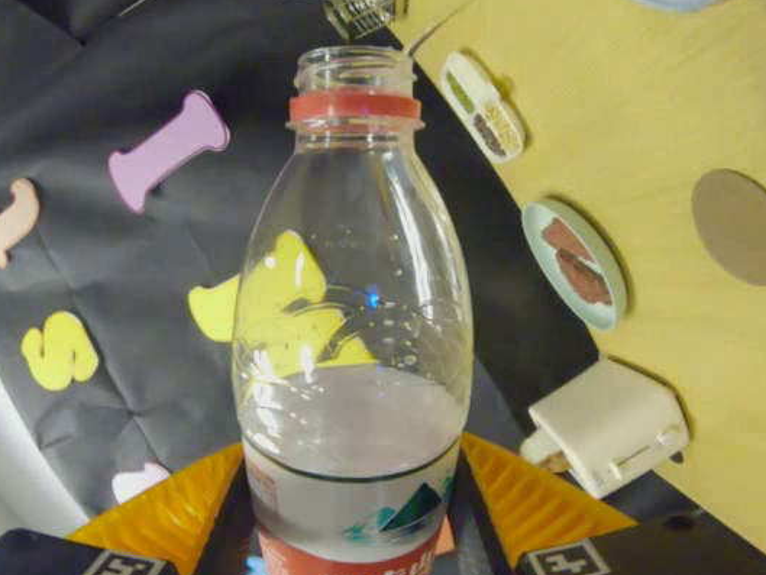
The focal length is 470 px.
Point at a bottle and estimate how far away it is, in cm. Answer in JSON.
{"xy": [352, 306], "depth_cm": 9.6}
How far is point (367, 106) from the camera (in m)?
0.098
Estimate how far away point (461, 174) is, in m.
0.760
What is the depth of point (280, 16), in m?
0.863
